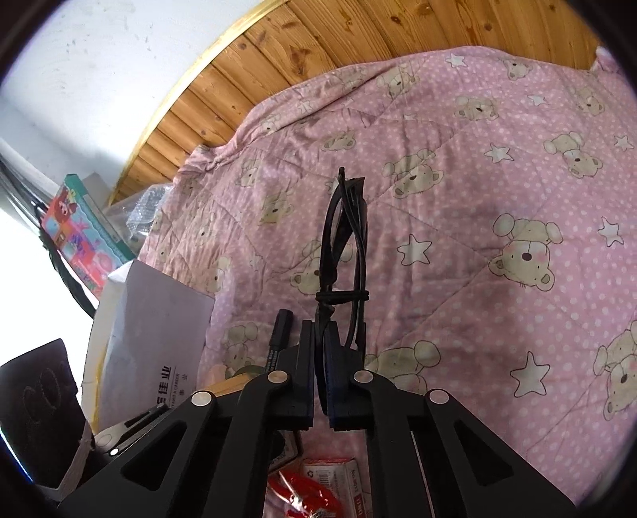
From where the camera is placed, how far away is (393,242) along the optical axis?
192mm

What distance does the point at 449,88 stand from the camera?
8.47 inches

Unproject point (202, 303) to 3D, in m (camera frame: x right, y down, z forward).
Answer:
(-0.143, 0.051, 0.287)

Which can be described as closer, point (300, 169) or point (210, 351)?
point (210, 351)

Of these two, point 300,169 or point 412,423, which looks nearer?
point 412,423

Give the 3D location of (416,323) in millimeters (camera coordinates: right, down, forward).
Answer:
(68, 40, 153)

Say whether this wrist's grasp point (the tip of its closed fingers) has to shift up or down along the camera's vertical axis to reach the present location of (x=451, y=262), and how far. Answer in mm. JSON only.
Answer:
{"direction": "up", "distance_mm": 37}

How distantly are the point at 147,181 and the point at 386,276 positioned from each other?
907 millimetres

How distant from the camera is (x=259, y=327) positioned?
0.233 m

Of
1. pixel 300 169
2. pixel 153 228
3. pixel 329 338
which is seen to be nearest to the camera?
pixel 329 338

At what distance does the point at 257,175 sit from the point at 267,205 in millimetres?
84

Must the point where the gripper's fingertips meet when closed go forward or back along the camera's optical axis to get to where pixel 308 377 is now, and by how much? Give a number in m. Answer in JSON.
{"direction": "back", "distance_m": 0.050}

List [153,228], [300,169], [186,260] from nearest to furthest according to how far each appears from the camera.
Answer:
1. [300,169]
2. [186,260]
3. [153,228]

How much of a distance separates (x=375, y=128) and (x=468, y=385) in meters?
0.285

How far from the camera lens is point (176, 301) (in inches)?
10.08

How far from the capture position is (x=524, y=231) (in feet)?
0.421

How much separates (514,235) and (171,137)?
71.1 centimetres

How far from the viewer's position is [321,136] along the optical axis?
32.3cm

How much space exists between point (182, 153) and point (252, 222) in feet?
1.432

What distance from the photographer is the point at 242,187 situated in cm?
39.5

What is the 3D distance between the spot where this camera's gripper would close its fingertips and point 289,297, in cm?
10.2

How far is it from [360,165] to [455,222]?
0.131 m

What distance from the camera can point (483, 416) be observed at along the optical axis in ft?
0.323

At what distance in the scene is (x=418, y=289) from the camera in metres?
0.163

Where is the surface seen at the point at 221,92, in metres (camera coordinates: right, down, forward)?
(-0.185, -0.340, 0.373)

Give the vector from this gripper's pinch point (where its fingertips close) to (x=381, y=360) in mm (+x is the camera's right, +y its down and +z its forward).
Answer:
(44, 29, 26)

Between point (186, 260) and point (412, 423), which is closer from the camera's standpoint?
point (412, 423)
